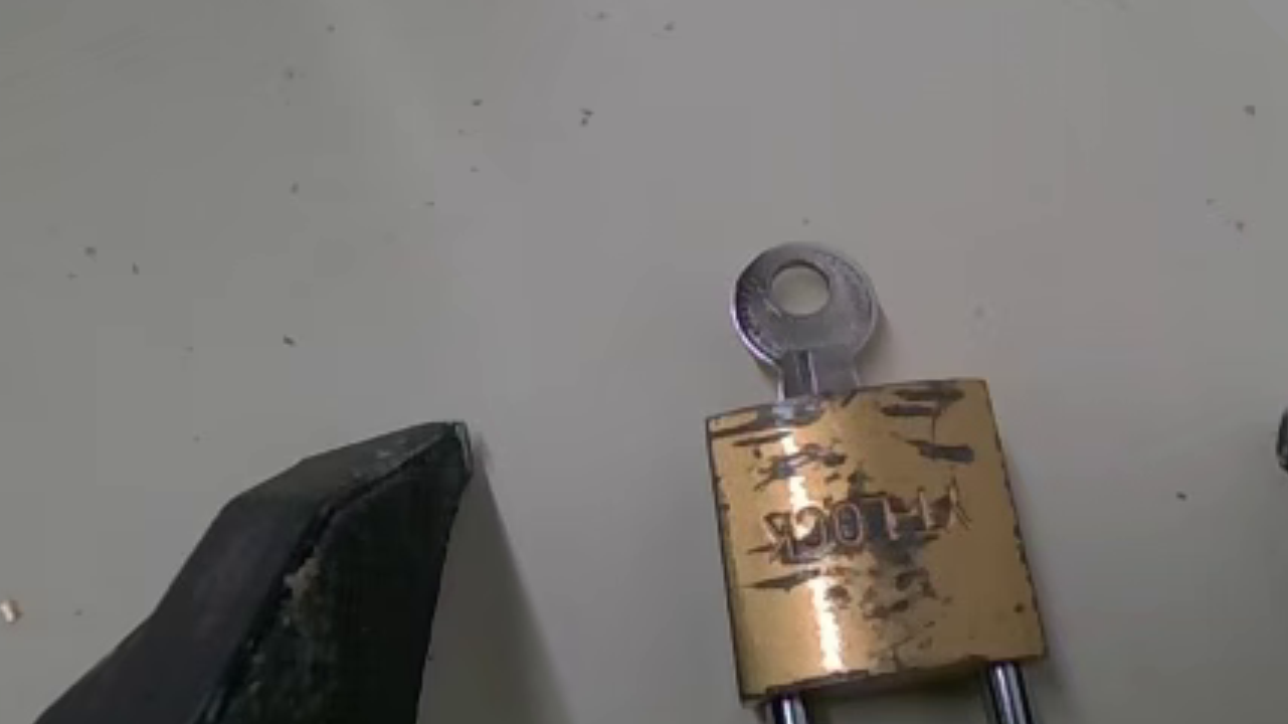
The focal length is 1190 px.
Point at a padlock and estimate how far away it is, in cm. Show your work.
Pixel: (870, 529)
Endpoints: (731, 611), (1026, 569)
Span in the image = √((1026 − 731)² + (611 − 569)²) = 298 px
True span ≈ 2.4 cm
Distance = focal length × true span ÷ span in the image = 1190 × 2.4 ÷ 298 = 9.6 cm
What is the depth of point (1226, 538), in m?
0.10
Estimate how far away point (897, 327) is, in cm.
11.3
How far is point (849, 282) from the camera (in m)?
0.11
